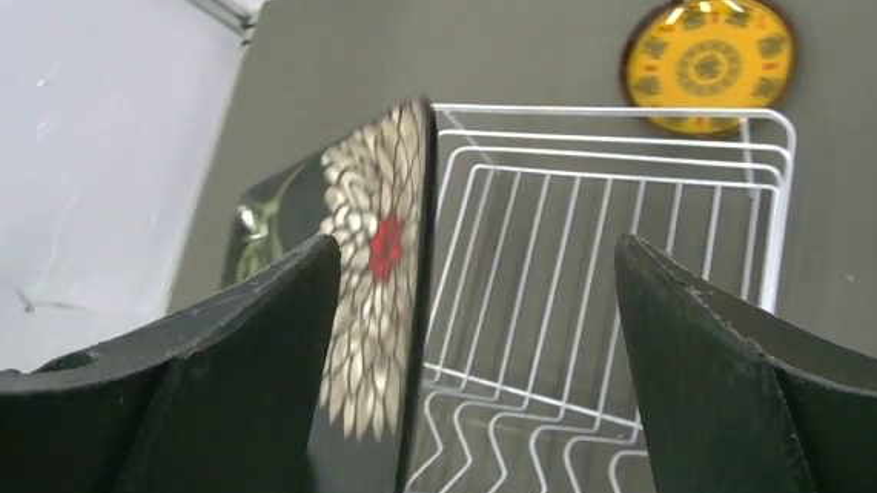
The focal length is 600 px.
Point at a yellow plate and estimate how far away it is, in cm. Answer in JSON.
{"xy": [714, 48], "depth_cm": 53.8}
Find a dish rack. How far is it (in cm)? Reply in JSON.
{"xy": [530, 440], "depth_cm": 48.4}
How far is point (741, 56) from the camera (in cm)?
52.4
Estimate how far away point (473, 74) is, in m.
0.66
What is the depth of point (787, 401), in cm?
6.5
